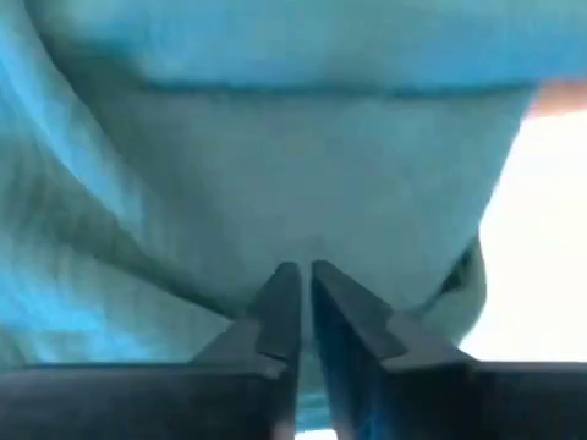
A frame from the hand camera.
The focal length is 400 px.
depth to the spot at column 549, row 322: 7 inches.
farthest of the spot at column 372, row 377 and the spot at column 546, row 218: The spot at column 546, row 218.
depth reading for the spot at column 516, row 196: 7 inches.
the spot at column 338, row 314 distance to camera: 3 inches.
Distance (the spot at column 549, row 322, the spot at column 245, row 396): 7 inches.
